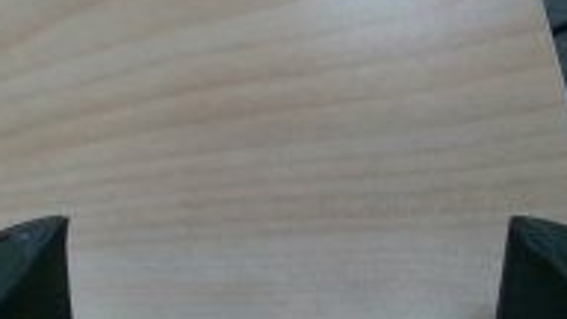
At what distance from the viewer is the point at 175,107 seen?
0.151m

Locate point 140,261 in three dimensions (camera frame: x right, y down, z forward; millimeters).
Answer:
(-29, 21, 129)

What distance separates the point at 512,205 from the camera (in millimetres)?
126

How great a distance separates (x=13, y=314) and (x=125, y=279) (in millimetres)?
55

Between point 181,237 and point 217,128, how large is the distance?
0.093 ft

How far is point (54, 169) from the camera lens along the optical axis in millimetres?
146

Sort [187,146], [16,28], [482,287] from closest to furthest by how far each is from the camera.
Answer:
[482,287]
[187,146]
[16,28]

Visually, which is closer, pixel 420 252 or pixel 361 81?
pixel 420 252

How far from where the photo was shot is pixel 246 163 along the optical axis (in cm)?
13.9

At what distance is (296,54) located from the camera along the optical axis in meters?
0.156

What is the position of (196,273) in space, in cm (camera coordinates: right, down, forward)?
(-1.7, 2.3, 12.6)

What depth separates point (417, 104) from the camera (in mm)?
143

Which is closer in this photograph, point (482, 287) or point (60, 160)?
point (482, 287)

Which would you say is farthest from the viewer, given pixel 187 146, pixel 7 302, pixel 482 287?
pixel 187 146

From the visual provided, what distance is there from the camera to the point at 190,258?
0.128m

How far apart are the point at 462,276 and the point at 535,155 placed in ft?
0.102

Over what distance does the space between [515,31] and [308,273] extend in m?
0.074

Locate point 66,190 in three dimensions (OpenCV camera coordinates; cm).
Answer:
(-4.9, 0.7, 14.2)

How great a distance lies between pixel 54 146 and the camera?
149 mm

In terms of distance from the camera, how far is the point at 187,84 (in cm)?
15.5

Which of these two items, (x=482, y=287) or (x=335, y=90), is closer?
(x=482, y=287)

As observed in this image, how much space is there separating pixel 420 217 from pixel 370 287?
18 millimetres

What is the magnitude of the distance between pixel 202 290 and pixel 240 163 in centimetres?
3.0
